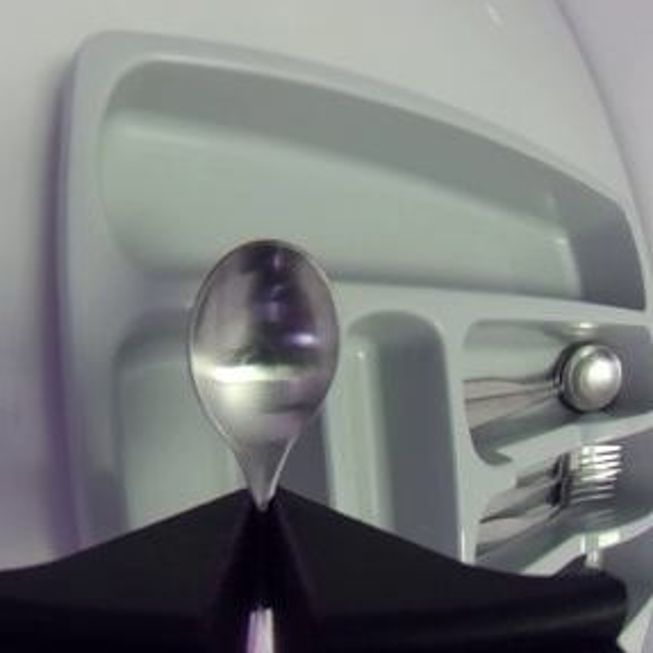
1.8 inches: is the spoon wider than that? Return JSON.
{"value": false}
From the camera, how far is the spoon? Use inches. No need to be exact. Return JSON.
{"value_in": 4}
